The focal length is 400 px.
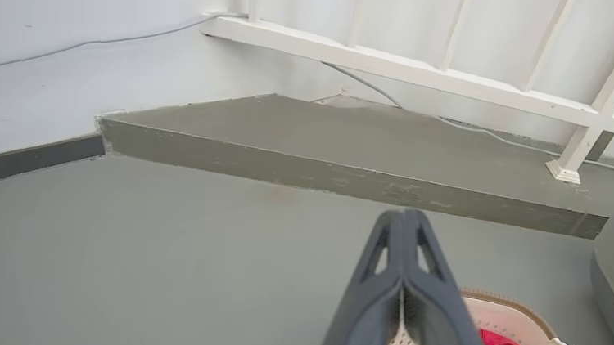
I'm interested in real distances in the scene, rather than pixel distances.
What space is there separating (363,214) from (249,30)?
1.381 feet

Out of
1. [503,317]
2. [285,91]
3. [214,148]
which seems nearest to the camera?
[503,317]

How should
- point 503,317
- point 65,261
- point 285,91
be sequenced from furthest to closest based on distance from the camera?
point 285,91 → point 65,261 → point 503,317

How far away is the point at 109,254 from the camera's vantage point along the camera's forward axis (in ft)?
2.19

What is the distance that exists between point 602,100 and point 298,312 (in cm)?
80.5

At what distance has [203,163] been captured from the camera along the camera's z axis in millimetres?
852

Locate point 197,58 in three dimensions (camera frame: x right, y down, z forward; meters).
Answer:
(-0.210, -0.225, 0.864)

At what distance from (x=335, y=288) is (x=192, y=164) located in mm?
392

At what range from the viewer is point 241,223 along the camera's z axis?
2.475 ft

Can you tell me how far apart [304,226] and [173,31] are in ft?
1.41

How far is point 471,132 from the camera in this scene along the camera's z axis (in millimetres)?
1043

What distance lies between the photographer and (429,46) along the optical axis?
41.09 inches

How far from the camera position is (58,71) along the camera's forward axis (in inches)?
28.85

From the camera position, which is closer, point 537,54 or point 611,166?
point 537,54

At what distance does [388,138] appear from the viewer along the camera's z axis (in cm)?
93.7

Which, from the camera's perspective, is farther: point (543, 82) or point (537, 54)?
point (543, 82)

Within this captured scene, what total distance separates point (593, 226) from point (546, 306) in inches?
11.84

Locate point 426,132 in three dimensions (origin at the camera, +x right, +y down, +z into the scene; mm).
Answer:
(303, -106, 998)

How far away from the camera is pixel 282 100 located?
100.3cm

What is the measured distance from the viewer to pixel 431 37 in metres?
1.03

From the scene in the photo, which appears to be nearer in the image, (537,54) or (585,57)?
(537,54)

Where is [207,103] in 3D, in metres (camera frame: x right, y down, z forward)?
(-0.207, -0.147, 0.930)

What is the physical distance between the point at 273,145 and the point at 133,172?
0.26 meters
